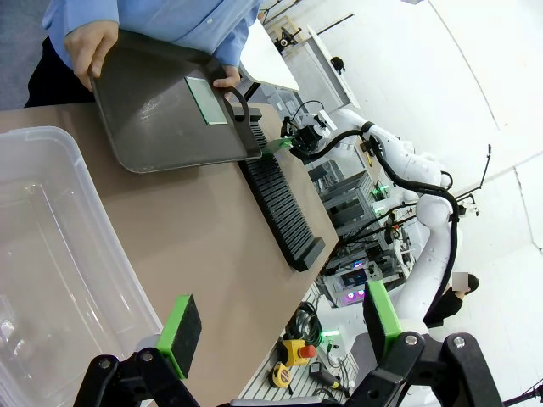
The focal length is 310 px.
Depth estimate for the point at (501, 283), please. In mm, please. A rough figure will do.
Answer: approximately 3351 mm
Which is nearer to us in this shot, the point at (305, 76) or the point at (86, 307)?
Answer: the point at (86, 307)
How far does the point at (86, 307) sit from the point at (74, 33) (mm)? A rough figure will do.
Answer: approximately 387 mm
How far off is the point at (74, 33) from whoever took this picture (mm)? A rough figure will do.
Answer: approximately 327 mm
Say the depth of the point at (210, 99). In mm, please. A rough figure will do.
Answer: approximately 695 mm
Compare the point at (508, 327) with the point at (207, 289): which one is closer to the camera?
Answer: the point at (207, 289)
